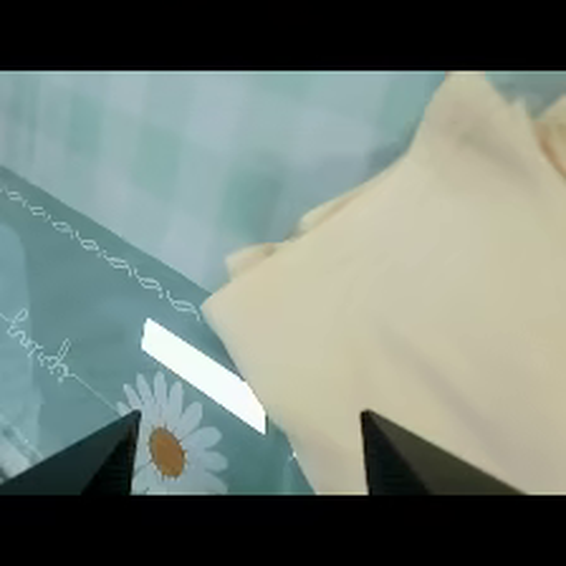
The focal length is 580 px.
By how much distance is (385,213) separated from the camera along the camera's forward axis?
0.295 metres

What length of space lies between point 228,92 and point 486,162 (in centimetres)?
15.8

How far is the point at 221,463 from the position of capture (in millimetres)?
409

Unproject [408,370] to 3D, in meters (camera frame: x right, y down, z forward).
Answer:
(0.086, 0.029, 0.306)

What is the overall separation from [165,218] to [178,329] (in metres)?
0.079

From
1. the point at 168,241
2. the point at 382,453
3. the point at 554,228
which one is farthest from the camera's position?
the point at 168,241

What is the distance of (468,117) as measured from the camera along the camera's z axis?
257 mm

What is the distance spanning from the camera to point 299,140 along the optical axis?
31.6 cm

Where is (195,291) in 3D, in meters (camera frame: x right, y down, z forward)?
(-0.034, -0.016, 0.399)

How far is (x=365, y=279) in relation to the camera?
31.2 centimetres

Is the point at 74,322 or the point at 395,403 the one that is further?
the point at 74,322

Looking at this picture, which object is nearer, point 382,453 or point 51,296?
point 382,453

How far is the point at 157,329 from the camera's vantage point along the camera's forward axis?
433 millimetres

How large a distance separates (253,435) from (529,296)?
0.193m

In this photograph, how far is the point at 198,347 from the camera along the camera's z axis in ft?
1.331

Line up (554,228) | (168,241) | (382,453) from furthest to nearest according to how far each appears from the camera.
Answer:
(168,241) > (554,228) > (382,453)

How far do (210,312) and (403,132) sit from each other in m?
0.159

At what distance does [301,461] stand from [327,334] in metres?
0.083

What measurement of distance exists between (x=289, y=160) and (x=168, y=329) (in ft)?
0.533

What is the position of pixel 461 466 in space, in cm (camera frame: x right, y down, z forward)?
(5.5, 3.9, 14.8)

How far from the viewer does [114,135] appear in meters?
0.421

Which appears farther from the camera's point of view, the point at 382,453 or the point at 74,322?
the point at 74,322

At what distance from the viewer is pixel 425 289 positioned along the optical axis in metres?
0.290
